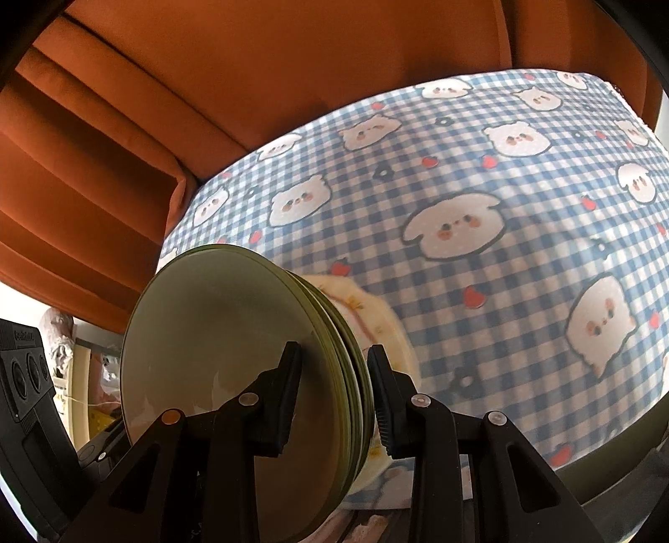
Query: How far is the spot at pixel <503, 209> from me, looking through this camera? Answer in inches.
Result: 8.8 in.
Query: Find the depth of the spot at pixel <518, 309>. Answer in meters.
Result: 0.186 m.
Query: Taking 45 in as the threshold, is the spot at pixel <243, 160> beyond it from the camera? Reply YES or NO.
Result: NO.
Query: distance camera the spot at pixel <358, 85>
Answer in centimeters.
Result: 36.2 cm.
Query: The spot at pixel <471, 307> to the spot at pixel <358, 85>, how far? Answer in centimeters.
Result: 42.3 cm.
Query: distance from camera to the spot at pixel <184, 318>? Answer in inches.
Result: 4.9 in.
